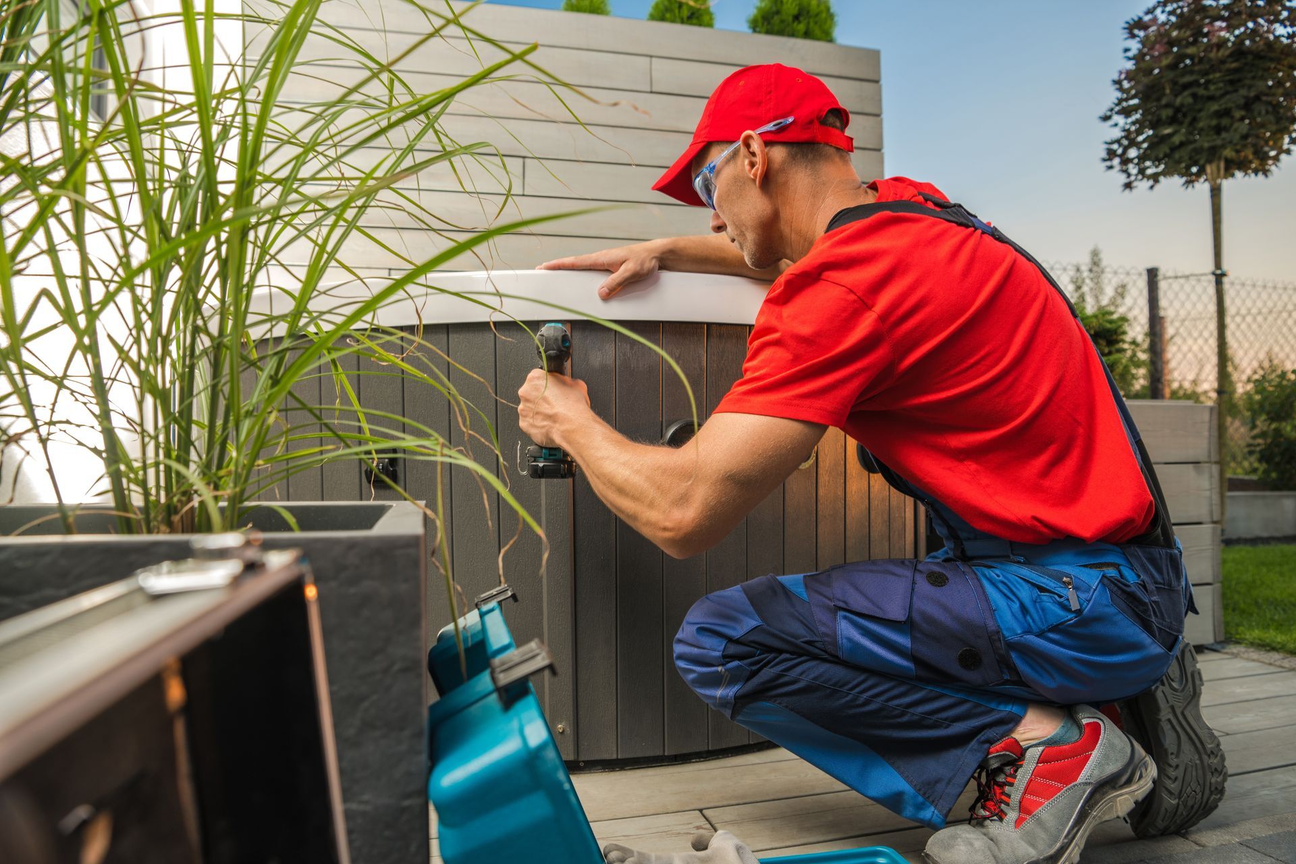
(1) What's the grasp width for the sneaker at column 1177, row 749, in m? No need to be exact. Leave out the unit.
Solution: 0.1
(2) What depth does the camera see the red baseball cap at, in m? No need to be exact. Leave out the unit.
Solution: 1.3
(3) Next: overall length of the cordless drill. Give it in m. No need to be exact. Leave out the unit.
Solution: 0.2
